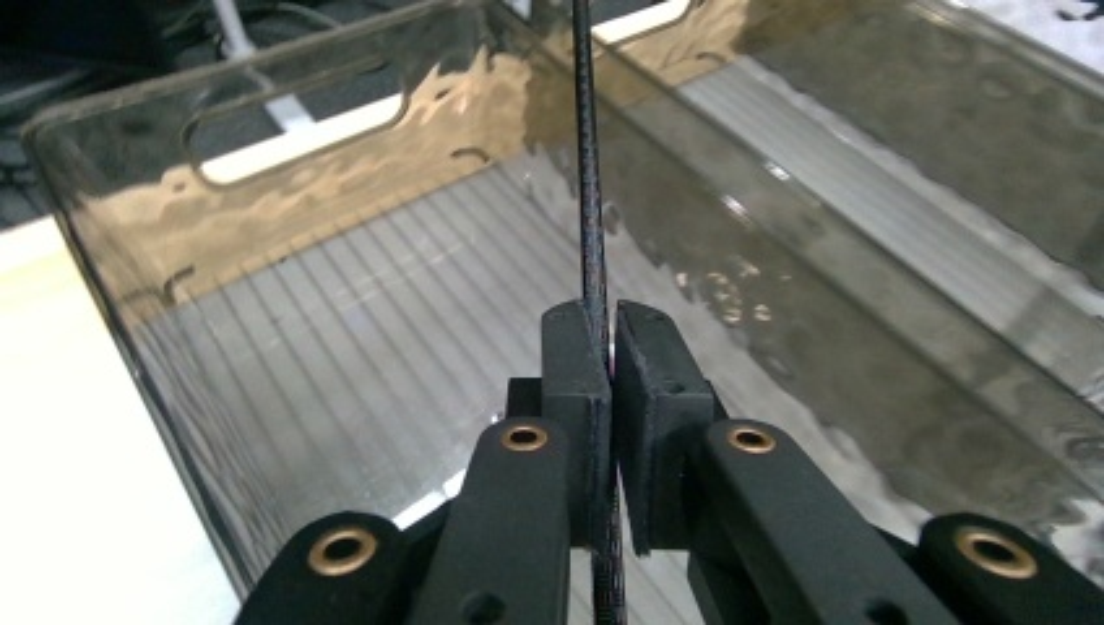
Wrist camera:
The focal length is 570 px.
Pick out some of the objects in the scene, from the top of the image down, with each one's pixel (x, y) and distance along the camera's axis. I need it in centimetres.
1. white cable: [290, 113]; 21.5 cm
2. clear plastic bin: [324, 266]; 23.3 cm

